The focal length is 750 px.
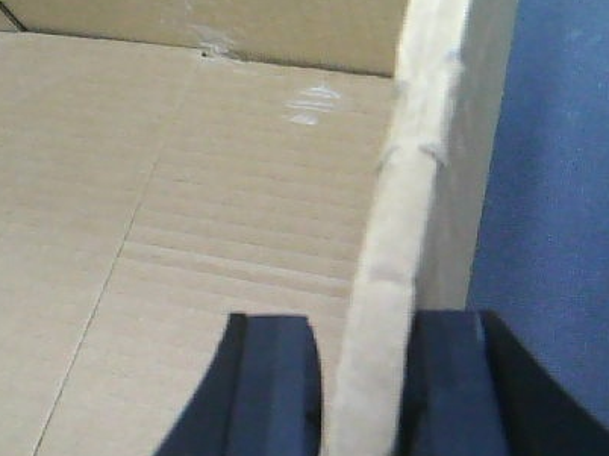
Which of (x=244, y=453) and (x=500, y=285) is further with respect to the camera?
(x=500, y=285)

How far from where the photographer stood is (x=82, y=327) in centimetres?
32.3

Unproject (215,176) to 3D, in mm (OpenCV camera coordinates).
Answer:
(-40, -23, 341)

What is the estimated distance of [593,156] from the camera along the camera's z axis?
461mm

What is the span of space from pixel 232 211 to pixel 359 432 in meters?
0.248

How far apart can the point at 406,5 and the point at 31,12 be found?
0.206 metres

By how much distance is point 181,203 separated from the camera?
1.113 feet

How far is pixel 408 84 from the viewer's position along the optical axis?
0.101 meters

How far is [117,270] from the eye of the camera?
0.331m

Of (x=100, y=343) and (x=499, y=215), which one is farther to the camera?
(x=499, y=215)

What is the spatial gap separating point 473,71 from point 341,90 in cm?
24.5

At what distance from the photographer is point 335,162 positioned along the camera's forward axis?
33.9cm

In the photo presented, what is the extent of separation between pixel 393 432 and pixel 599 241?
386 millimetres

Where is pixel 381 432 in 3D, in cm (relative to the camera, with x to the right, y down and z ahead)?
(0.9, 2.3, 8.8)

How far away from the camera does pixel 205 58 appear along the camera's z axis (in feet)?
1.224

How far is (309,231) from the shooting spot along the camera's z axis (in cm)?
32.5

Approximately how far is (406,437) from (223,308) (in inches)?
9.15

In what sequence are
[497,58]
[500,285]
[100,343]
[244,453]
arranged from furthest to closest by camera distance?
[500,285], [100,343], [497,58], [244,453]

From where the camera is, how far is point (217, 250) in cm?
32.4

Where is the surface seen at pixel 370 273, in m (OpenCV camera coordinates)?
(0.008, 0.006, 0.094)

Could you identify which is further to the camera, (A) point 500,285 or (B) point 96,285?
(A) point 500,285

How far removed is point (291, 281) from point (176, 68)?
0.131 meters

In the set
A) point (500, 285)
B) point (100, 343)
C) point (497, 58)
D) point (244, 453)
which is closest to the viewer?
point (244, 453)
